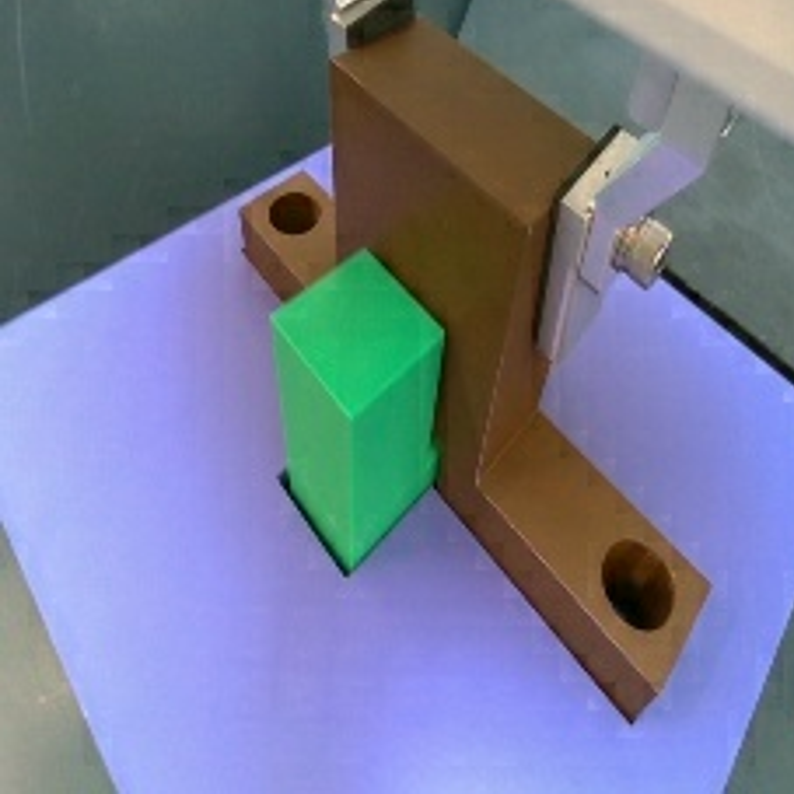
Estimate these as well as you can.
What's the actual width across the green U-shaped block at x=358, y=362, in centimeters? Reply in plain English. From the image, the width of the green U-shaped block at x=358, y=362 is estimated at 4.0 cm.
